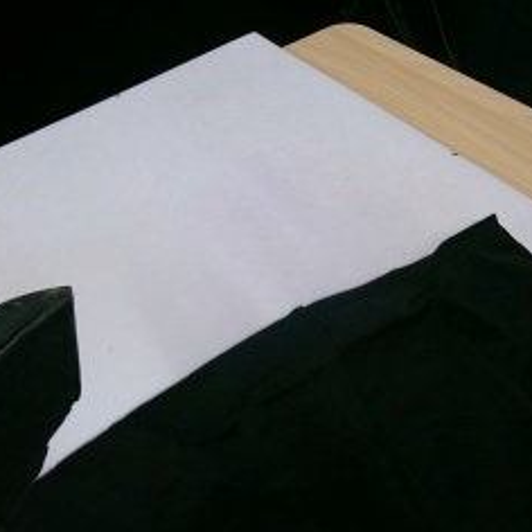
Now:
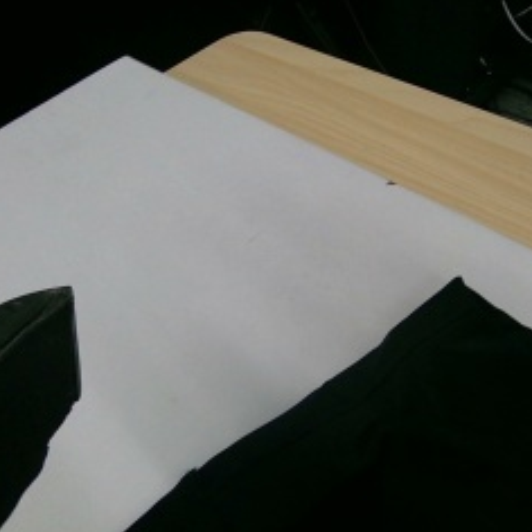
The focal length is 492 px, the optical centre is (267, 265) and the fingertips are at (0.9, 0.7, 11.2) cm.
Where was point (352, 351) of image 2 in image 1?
[400, 259]
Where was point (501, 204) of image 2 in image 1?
out of view
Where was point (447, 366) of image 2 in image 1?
[475, 267]
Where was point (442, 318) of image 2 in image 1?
[475, 239]
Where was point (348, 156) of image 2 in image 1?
[423, 132]
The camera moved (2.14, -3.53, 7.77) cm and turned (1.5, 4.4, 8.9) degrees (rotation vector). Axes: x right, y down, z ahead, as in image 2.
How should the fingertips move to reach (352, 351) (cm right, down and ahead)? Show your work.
Same point in image 1: (400, 259)
Lens distortion: small
Corrected for the turn = (400, 259) rotated by (-1.5, -4.4, -8.9) degrees = (359, 255)
Disparity in y = 255 - 351 = -96 px
Pixels from centre = 255 - 265 = -10 px
Depth = (focal length · move down - pixels from centre · move ahead) / disparity = (492 · (-3.53) - (-10) · 7.77) / (-96) = (-1736.76 - (-77.7)) / (-96) = -1659.06 / (-96) = 17.3 cm
Right of the camera = (x - centre x) · depth / focal length = (352 - 267) · 17.3 / 492 = 3.0 cm
Down from the camera = (y - centre y) · depth / focal length = (351 - 265) · 17.3 / 492 = 3.0 cm
Offset = (right, down, depth) - fingertips = (3.0, 3.0, 17.3) - (0.9, 0.7, 11.2) = (2.1, 2.3, 6.1) cm
Between the fingers? no
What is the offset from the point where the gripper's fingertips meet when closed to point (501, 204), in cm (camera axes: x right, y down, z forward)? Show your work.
Same point in image 1: out of view, so can't triangulate
Depth ≈ 22.8 cm
Right of the camera = (x - centre x) · depth / focal length = (501 - 267) · 22.8 / 492 = 10.8 cm
Down from the camera = (y - centre y) · depth / focal length = (204 - 265) · 22.8 / 492 = -2.8 cm
Offset = (right, down, depth) - fingertips = (10.8, -2.8, 22.8) - (0.9, 0.7, 11.2) = (9.9, -3.5, 11.6) cm
Between the fingers? no
